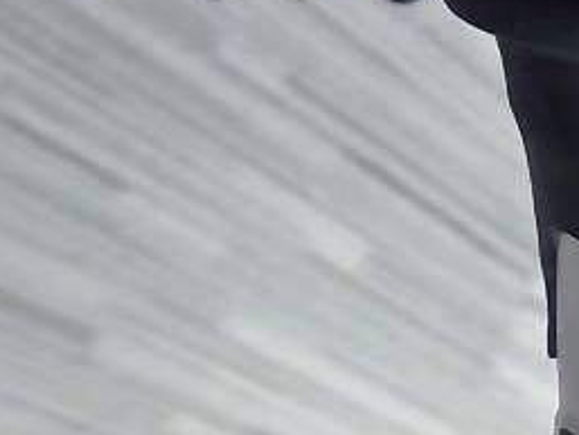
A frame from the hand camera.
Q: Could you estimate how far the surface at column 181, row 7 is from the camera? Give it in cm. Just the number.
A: 60.9
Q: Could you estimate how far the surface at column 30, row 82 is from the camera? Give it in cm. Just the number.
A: 57.8
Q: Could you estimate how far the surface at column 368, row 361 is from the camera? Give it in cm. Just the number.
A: 78.7
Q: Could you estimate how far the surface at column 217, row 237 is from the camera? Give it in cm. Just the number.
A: 68.0
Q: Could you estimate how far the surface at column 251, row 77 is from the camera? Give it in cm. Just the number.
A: 65.0
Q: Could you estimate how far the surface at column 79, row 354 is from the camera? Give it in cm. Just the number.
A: 66.3
